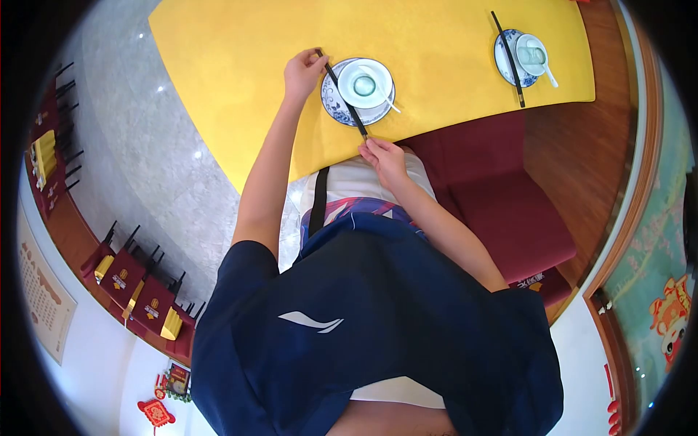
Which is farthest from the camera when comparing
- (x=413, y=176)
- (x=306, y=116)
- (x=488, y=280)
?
(x=413, y=176)

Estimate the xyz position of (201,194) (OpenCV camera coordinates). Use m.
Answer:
(-1.267, -0.230, 1.438)

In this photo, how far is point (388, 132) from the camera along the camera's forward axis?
0.512 m

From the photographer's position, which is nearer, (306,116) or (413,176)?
(306,116)

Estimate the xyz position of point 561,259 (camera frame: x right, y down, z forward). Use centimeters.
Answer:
(74.4, 13.6, 56.9)

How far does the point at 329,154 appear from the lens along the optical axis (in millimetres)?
550

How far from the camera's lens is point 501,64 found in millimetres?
362

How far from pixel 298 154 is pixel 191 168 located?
137.8 centimetres

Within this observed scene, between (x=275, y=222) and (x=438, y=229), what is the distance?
11.57 inches

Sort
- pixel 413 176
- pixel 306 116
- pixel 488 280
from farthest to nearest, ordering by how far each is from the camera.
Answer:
pixel 413 176 > pixel 306 116 > pixel 488 280

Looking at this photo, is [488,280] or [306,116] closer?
[488,280]

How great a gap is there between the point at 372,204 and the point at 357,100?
231mm

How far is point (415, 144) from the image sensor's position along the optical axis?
31.87 inches

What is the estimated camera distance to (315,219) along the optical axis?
0.478m

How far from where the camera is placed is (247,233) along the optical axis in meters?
0.311

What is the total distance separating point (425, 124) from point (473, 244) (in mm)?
314

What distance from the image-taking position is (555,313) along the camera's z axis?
976mm

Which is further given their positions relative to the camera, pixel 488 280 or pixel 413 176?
pixel 413 176

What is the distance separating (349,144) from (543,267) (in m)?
0.743

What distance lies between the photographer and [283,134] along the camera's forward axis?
35.3 cm

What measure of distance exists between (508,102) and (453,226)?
1.297 ft

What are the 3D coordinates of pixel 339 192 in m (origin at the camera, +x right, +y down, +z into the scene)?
(-0.051, -0.072, 0.521)

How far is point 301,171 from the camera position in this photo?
57.8cm
